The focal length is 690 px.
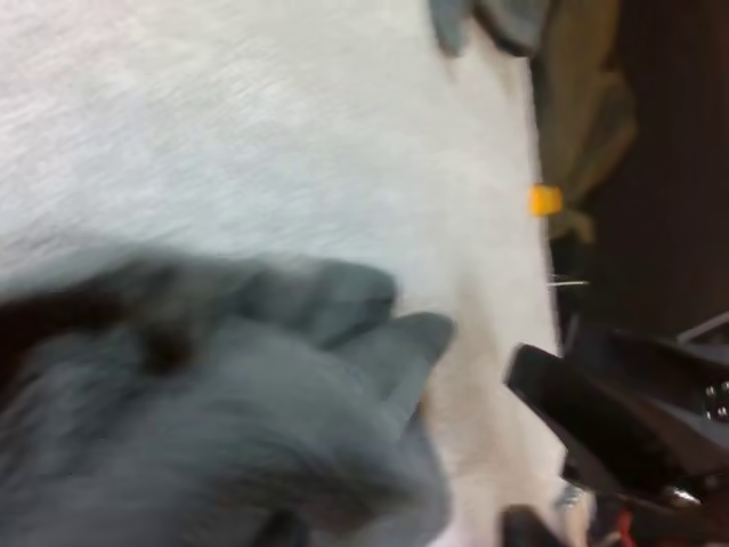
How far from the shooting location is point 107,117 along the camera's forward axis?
22.3 centimetres

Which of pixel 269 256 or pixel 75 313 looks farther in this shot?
pixel 269 256

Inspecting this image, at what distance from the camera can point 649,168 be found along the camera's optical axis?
43.36 inches

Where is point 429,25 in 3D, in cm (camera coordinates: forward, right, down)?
(45.3, 4.2, -16.0)

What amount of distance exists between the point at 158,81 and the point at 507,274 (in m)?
0.324

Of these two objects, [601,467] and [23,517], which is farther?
[601,467]

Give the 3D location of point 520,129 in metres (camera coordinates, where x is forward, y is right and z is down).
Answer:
(0.592, 0.133, -0.122)

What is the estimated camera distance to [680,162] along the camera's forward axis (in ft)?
3.559

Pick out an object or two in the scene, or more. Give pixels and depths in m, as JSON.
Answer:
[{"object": "towel", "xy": [228, 434], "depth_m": 0.228}]

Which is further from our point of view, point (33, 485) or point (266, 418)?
point (266, 418)

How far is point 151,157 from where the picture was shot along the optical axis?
0.236 metres

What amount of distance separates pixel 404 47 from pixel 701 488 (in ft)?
0.940

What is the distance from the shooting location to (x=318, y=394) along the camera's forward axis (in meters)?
0.255

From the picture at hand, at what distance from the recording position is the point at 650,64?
1067mm

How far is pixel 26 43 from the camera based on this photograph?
20.3cm

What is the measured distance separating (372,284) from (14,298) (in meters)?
0.177

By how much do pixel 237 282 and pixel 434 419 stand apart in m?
0.159

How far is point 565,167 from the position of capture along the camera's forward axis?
1122 mm
